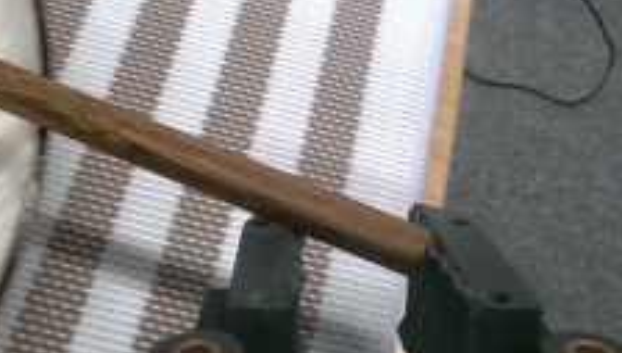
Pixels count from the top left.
(1) What distance is the surface at x=334, y=232 from the camera at?
(1) 19.4 centimeters
(2) 8.9 centimeters
Solution: 2
(2) What distance is the surface at x=287, y=318 from the camera at?
(1) 7.1 centimeters
(2) 17.3 centimeters
(3) 11.1 centimeters
Solution: 1
(3) What distance is the surface at x=601, y=112 from the camera at?
(1) 96.1 centimeters
(2) 682.0 centimeters
(3) 355.0 centimeters
(4) 184.7 centimeters
Solution: 1
(4) What distance is the surface at x=126, y=312 from the camera at?
(1) 11.7 centimeters
(2) 2.9 centimeters
(3) 5.8 centimeters
Solution: 1
(5) What distance is the surface at x=617, y=68 from the camera at?
(1) 185.9 centimeters
(2) 100.2 centimeters
Solution: 2
(6) What distance is the surface at x=20, y=62 from the camera at?
(1) 16.0 centimeters
(2) 9.2 centimeters
Solution: 2
(7) Distance of the surface at x=143, y=26 from the lens?
(1) 14.5 centimeters
(2) 7.4 centimeters
Solution: 1
